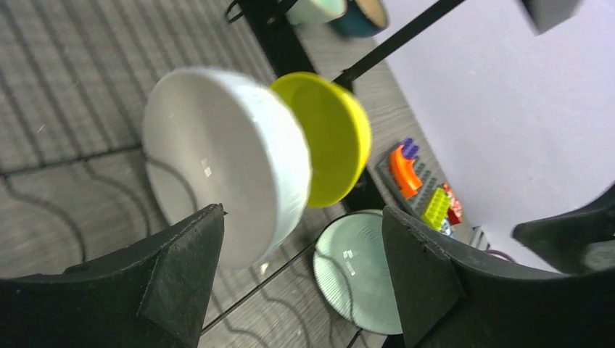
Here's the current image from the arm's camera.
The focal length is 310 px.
(1) Say how far the tool tip is from the lime-yellow bowl near (325, 106). Reply in plain English.
Solution: Looks like 0.128 m.
(2) Please identify which of the gridded bowl near (351, 266) and the white bowl near (225, 145) is closest to the gripper fingertips. Reply in plain English.
Solution: Closest is the white bowl.
